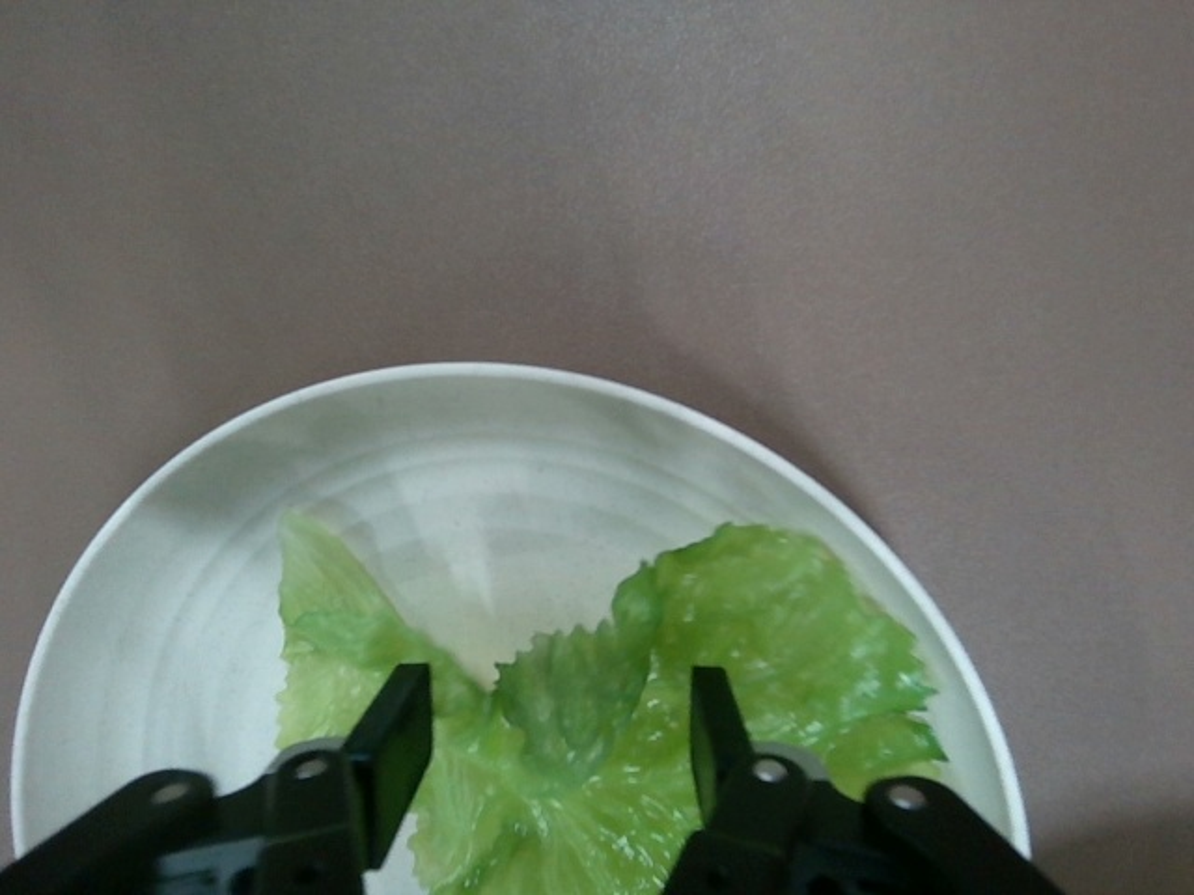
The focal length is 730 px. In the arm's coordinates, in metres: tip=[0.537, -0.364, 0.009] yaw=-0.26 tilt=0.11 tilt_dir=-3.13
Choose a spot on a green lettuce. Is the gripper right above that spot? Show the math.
Green lettuce: pixel (616, 737)
Going straight down, the gripper lands at: (557, 728)
Error right in the picture ≈ 0.013 m
Error up in the picture ≈ 0.000 m
Picture right, in the arm's axes = (cos(yaw), sin(yaw)) = (cos(-0.26), sin(-0.26)) = (0.966, -0.257)
Picture up, in the arm's axes = (-sin(yaw), cos(yaw)) = (0.257, 0.966)
Move = error right × picture right + error up × picture up = 0.013 × (0.966, -0.257) + 0.000 × (0.257, 0.966) = (0.013, -0.003) m
Target = tip + move = (0.537, -0.364) + (0.013, -0.003) = (0.550, -0.367) m
Length of the move = √(0.013² + (-0.003)²) = 0.013 m
Lined up (within 0.02 m)? 0.013 < 0.02, so yes
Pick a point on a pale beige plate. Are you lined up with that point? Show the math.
Pale beige plate: pixel (206, 560)
Going straight down, the gripper lands at: (557, 728)
Error right in the picture ≈ -0.079 m
Error up in the picture ≈ 0.040 m
Picture right, in the arm's axes = (cos(yaw), sin(yaw)) = (cos(-0.26), sin(-0.26)) = (0.966, -0.257)
Picture up, in the arm's axes = (-sin(yaw), cos(yaw)) = (0.257, 0.966)
Move = error right × picture right + error up × picture up = -0.079 × (0.966, -0.257) + 0.040 × (0.257, 0.966) = (-0.066, 0.059) m
Target = tip + move = (0.537, -0.364) + (-0.066, 0.059) = (0.471, -0.305) m
Length of the move = √((-0.066)² + 0.059²) = 0.089 m
Lined up (within 0.02 m)? 0.089 ≥ 0.02, so no
